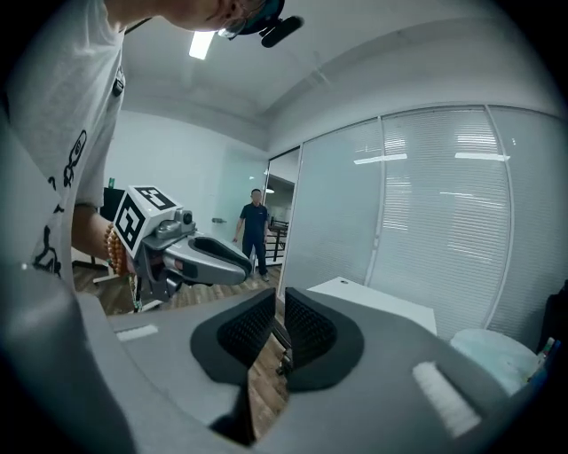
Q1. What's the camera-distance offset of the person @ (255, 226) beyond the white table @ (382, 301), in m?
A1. 1.69

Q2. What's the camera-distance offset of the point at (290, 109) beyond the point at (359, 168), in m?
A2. 0.90

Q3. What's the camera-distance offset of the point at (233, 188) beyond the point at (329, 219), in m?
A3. 0.95

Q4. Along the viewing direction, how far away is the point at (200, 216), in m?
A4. 2.22

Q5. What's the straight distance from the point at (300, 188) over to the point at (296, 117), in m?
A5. 1.44

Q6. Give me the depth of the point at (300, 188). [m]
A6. 1.96

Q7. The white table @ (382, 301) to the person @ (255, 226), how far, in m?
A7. 2.18

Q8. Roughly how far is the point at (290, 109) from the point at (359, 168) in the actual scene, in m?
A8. 2.05

